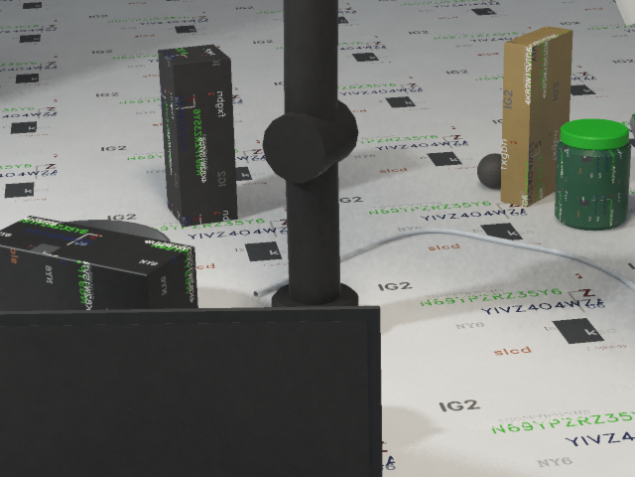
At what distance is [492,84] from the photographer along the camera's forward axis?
7.387 ft

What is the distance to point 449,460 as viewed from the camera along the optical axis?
1.211 metres

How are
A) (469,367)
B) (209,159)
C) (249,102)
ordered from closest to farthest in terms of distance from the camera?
1. (469,367)
2. (209,159)
3. (249,102)

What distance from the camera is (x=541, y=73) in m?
1.715

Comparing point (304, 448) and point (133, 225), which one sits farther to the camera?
point (133, 225)

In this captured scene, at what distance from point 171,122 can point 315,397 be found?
2.439ft

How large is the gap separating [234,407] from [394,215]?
29.65 inches

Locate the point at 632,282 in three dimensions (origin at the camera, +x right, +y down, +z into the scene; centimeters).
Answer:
(31.9, 4.5, 152.4)

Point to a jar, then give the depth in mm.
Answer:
(592,174), 1650 mm

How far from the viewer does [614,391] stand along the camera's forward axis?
1.317 m

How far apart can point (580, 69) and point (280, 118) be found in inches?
42.46

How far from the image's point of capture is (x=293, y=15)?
4.342 ft

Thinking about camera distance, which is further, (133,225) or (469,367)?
(133,225)

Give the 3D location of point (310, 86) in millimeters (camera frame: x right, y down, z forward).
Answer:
(-7, -135, 1342)

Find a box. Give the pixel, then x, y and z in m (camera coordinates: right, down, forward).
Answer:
(198,134), at (-0.133, -0.116, 1.688)

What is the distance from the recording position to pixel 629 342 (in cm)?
140.9

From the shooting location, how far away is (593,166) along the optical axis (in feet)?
5.403

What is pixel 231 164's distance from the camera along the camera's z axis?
1.713m

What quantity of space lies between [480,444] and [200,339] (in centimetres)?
32.4
